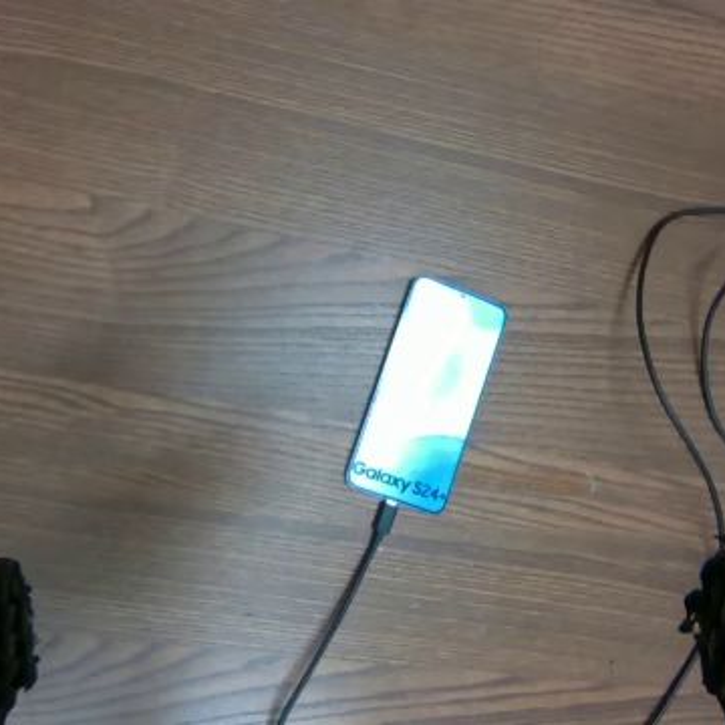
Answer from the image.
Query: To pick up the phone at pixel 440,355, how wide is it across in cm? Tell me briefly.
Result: Approximately 7.3 centimeters.
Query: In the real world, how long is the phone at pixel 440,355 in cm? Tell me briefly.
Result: Looks like 15.6 centimeters.
